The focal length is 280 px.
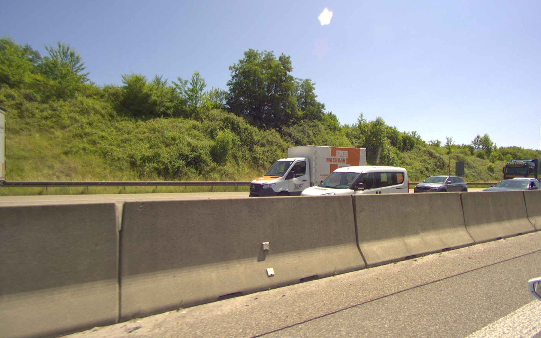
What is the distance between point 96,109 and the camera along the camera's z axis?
2804cm

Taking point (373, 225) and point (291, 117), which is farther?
point (291, 117)

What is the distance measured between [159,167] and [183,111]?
1385cm

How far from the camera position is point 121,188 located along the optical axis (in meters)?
17.9

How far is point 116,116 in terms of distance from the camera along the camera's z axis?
88.8 ft

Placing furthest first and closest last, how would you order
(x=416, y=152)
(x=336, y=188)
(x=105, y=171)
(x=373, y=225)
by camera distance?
(x=416, y=152) → (x=105, y=171) → (x=336, y=188) → (x=373, y=225)

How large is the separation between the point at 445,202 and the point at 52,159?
2420 centimetres

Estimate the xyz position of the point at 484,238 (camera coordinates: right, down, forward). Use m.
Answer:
(5.03, 1.55, 6.58)

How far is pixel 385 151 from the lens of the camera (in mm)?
39434

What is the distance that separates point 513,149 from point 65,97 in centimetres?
9657

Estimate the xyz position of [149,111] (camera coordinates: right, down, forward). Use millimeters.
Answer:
(-13852, -6396, 31237)

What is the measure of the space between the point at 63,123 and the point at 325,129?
97.2 feet

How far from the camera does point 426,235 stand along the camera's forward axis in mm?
5647

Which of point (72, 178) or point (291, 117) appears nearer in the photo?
point (72, 178)

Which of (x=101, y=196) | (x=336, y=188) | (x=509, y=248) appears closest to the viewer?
(x=509, y=248)

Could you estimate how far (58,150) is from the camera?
71.2 ft

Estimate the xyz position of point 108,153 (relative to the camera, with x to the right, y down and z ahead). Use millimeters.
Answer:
(-13374, -1386, 22586)

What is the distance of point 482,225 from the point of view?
22.5ft

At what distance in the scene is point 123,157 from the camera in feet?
74.4

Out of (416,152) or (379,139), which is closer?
(379,139)

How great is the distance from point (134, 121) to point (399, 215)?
28.9 m

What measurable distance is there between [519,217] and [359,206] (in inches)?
256

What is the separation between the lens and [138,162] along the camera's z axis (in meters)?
22.6
